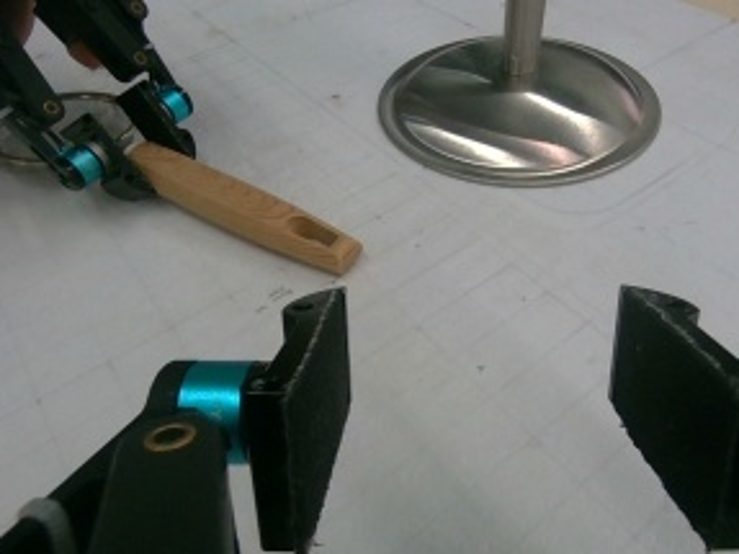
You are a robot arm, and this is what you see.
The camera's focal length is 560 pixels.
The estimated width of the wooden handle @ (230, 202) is 2.1 cm.
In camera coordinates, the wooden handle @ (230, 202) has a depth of 23.2 cm.
